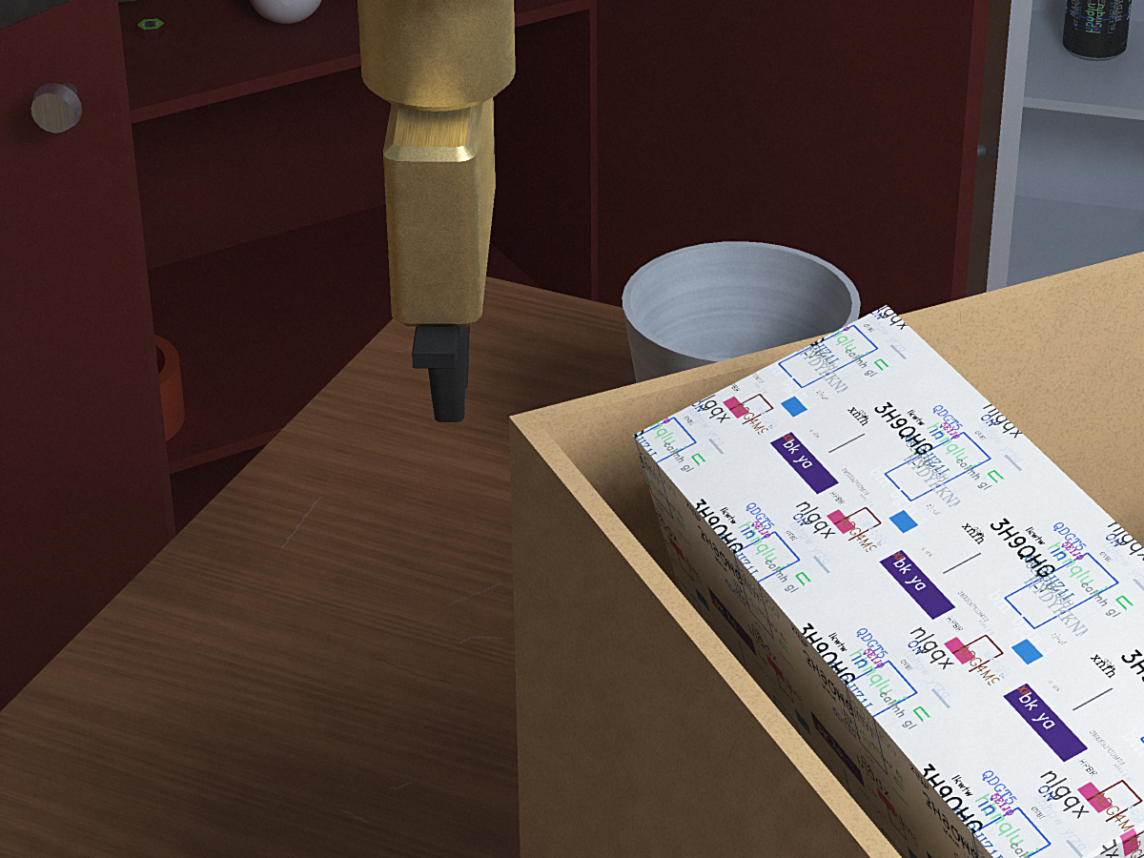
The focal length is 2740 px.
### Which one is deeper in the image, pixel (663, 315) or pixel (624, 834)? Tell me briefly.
Of pixel (624, 834) and pixel (663, 315), the camera is farther from pixel (663, 315).

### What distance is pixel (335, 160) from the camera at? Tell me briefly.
The distance from the camera to pixel (335, 160) is 221.7 cm.

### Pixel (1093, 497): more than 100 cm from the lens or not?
Nope.

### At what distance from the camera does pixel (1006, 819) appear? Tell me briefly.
From the lens, pixel (1006, 819) is about 54.1 cm away.

